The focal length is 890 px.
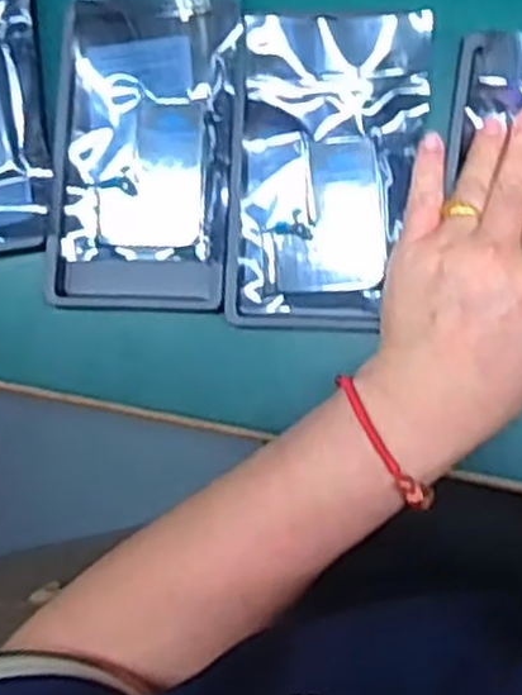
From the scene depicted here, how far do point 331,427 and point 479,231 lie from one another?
109 millimetres

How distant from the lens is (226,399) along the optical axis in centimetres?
46.4

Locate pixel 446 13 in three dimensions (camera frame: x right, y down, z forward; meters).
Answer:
(0.093, -0.167, 0.423)

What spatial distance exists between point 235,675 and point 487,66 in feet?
0.944

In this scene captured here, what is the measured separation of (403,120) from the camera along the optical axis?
430 mm

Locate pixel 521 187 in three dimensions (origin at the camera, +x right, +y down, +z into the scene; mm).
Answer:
(121, -74, 404)

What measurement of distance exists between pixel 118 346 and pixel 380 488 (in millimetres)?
159

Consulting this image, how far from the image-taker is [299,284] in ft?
1.478

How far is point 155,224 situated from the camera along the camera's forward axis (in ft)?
1.510

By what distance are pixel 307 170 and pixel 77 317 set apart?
13.9 cm

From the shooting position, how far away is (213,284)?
450 mm

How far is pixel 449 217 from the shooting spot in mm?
403

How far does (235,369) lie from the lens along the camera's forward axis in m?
0.461

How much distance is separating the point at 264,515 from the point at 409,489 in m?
0.065

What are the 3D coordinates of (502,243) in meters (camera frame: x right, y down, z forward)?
(0.105, -0.045, 0.383)

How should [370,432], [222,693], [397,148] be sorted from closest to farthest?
[222,693] < [370,432] < [397,148]

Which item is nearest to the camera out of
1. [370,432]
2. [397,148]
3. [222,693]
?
[222,693]

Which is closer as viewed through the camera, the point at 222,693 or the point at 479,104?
the point at 222,693

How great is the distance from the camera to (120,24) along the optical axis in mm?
451

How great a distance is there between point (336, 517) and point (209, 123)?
0.655 feet

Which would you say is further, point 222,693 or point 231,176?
point 231,176

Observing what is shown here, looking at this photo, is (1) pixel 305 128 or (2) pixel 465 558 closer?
(1) pixel 305 128

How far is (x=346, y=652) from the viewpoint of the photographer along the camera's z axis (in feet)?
1.068
